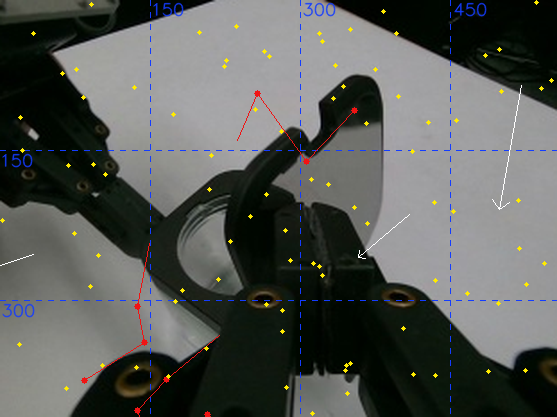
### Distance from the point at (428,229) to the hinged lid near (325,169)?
0.159 m

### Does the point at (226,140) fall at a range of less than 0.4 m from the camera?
yes

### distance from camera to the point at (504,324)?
0.236 m

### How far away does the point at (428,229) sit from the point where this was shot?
0.281 m

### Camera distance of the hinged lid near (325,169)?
0.154 m

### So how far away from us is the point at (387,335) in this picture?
0.062 m

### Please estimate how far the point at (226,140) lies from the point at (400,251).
0.174 m

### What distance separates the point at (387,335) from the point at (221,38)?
0.465 m

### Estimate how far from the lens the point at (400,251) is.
0.269 m

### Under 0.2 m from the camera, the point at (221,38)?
no

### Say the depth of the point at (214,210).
0.191 m

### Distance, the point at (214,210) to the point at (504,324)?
0.187 m

